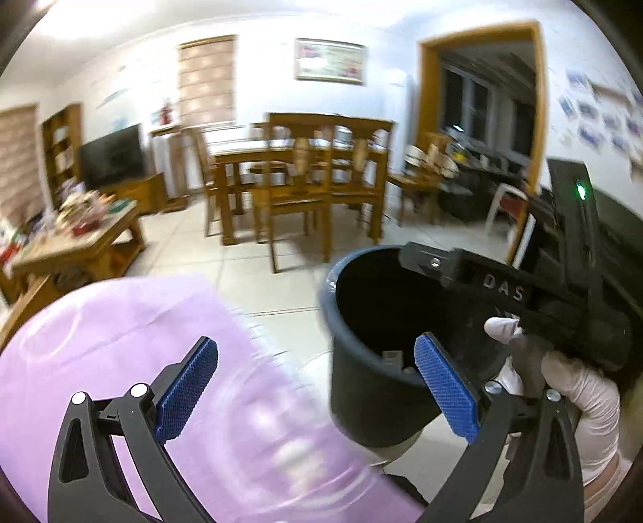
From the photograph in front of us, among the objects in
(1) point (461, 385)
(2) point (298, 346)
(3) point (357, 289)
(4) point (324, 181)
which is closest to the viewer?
(1) point (461, 385)

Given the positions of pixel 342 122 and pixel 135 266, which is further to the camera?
pixel 135 266

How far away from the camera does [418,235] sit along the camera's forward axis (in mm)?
2334

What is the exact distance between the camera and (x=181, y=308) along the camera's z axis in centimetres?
27.8

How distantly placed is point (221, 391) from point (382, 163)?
1.849 m

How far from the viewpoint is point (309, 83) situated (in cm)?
274.1

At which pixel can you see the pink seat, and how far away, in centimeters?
(121,362), 19.9 centimeters

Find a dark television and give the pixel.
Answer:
(113, 157)

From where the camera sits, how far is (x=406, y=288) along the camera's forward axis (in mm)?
442

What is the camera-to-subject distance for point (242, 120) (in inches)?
112.50

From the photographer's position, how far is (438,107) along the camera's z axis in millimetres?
2887

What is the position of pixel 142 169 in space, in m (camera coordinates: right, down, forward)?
(-2.285, -1.302, 2.473)

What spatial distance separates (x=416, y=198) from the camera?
2890 mm

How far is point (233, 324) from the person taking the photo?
0.259 m

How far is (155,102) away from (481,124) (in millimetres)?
5485

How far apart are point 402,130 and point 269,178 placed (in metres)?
2.556

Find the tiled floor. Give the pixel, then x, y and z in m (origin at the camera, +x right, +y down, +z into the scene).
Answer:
(249, 274), at (-0.464, 0.035, 1.677)

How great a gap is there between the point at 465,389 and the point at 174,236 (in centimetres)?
259.0

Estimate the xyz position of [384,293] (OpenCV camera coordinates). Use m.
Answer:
(0.124, 0.045, 0.442)

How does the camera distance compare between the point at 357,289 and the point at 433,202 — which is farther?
the point at 433,202
